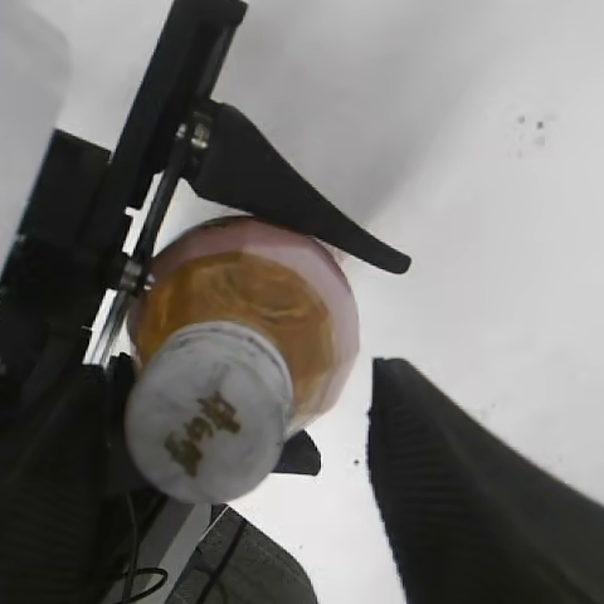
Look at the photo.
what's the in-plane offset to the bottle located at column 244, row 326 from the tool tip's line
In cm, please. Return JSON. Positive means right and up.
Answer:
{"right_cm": 0.1, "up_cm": 1.1}
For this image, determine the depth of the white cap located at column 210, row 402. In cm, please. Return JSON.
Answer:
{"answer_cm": 11.6}
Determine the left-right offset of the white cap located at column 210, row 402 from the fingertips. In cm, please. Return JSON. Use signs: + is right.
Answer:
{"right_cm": -0.6}
